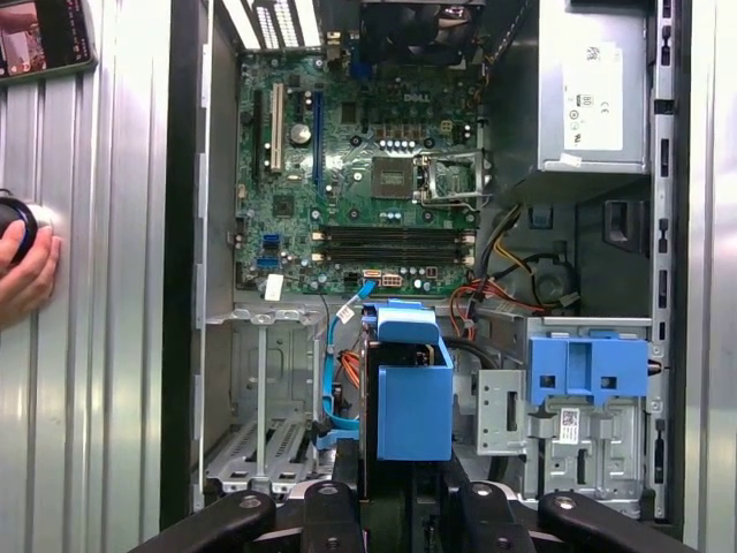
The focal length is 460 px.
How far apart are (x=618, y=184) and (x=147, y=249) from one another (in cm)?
44.9

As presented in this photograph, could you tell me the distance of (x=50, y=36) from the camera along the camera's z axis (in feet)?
1.532

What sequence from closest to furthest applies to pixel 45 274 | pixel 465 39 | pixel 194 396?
pixel 194 396 → pixel 465 39 → pixel 45 274

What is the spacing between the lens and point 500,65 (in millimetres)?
414

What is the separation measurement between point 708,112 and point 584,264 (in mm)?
228

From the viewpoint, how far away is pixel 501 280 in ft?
1.533

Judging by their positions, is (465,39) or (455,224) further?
(455,224)

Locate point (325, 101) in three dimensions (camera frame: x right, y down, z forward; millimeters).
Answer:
(-44, -183, 461)

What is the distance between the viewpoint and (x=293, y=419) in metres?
0.466

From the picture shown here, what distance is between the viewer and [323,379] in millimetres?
379

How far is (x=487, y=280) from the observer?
429mm

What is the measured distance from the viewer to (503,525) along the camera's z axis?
0.296 ft

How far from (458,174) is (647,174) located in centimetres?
17.7

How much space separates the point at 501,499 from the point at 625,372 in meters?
0.254

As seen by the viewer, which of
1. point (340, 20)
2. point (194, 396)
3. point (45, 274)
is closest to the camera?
point (194, 396)

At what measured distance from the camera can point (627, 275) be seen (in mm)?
358

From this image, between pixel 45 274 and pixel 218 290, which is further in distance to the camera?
pixel 45 274

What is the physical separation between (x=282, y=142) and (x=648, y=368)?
37.1 centimetres

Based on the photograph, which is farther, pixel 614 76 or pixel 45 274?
pixel 45 274

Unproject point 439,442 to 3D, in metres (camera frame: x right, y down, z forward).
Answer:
(0.018, 0.041, 0.117)

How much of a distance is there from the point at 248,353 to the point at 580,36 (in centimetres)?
40.2

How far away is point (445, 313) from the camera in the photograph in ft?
1.524

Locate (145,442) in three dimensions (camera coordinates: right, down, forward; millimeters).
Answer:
(-236, 170, 478)
